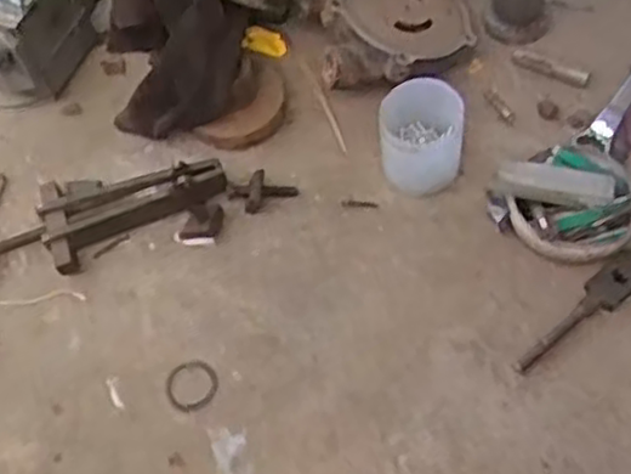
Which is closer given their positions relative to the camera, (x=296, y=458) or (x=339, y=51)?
(x=296, y=458)

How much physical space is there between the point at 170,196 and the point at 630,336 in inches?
20.24

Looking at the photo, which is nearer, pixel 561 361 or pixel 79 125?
pixel 561 361

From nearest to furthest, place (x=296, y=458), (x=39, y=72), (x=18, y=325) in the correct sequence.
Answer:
(x=296, y=458)
(x=18, y=325)
(x=39, y=72)

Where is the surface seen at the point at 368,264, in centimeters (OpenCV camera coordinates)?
(5.9, 3.0, 96.1)

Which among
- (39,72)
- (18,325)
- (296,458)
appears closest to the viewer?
(296,458)

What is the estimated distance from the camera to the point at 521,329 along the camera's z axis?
922 millimetres

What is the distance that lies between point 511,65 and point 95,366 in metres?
0.60

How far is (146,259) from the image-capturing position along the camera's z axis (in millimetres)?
967

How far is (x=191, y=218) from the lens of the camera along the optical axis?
38.46 inches

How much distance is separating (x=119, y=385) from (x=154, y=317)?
8.1cm

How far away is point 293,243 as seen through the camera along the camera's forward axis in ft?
3.17

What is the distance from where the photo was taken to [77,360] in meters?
0.91

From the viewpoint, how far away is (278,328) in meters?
0.92

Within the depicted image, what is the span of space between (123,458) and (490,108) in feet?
1.93

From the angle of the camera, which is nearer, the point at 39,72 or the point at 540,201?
the point at 540,201

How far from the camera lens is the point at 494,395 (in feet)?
2.89

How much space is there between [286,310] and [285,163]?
190mm

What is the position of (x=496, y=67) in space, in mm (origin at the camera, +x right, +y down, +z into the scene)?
(224, -209, 1063)

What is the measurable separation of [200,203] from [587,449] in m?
0.48

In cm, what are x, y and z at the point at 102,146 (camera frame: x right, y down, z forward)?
(-25.2, -10.7, 103.3)

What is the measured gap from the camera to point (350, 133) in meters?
1.03

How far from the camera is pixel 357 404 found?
0.88 metres
